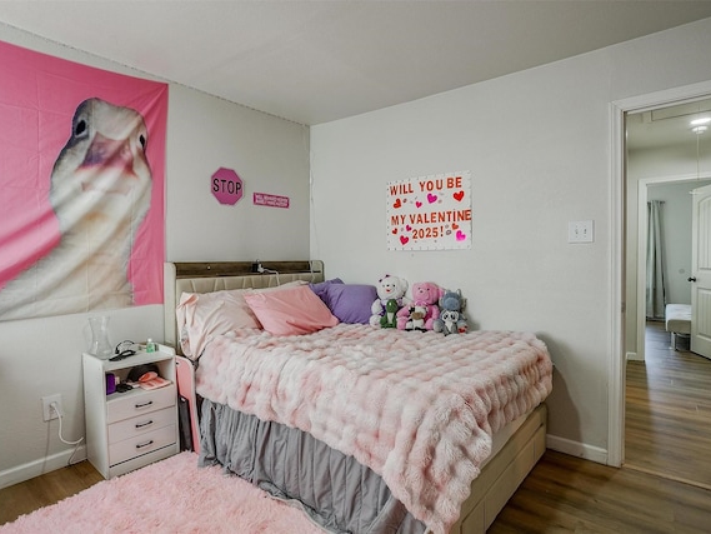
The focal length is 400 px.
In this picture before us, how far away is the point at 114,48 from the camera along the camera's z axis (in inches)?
89.3

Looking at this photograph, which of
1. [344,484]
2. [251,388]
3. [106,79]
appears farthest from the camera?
[106,79]

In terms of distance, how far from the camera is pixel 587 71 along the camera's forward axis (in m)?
2.41

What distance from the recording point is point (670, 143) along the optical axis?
4.39 metres

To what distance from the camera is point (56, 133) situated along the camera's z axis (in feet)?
7.25

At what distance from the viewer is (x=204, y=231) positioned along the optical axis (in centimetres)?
292

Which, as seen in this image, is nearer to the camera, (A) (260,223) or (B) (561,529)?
(B) (561,529)

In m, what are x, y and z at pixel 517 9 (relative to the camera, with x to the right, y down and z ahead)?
(0.78, -1.24, 1.97)

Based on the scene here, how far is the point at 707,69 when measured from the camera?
6.92 feet

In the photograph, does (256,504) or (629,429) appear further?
(629,429)

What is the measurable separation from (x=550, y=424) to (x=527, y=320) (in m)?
0.66

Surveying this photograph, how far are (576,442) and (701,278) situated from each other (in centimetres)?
366

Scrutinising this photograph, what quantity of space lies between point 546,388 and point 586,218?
3.36 ft

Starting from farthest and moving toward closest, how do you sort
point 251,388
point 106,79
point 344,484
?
point 106,79 > point 251,388 > point 344,484

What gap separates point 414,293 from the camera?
2.93m

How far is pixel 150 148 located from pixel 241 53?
2.83 feet

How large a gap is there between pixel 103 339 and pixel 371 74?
7.77 feet

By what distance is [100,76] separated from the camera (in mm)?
2370

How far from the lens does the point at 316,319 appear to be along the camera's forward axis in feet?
9.20

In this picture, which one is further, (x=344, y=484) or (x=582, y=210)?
(x=582, y=210)

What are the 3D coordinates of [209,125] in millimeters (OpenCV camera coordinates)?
(-1076, -1038, 2936)

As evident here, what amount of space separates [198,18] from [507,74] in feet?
6.28

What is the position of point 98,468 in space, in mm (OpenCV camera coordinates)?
(-1430, 1117, 2203)
